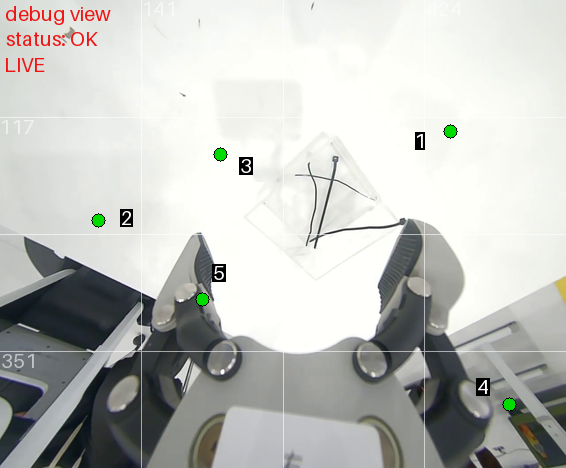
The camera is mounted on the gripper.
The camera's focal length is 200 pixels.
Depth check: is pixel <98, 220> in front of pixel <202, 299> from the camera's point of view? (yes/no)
no
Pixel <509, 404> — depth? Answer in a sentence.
The depth of pixel <509, 404> is 173.8 cm.
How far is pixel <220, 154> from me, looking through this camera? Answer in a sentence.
The camera is separated from pixel <220, 154> by 17.6 cm.
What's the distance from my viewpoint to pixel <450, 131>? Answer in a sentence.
Pixel <450, 131> sits 16.9 cm from the camera.
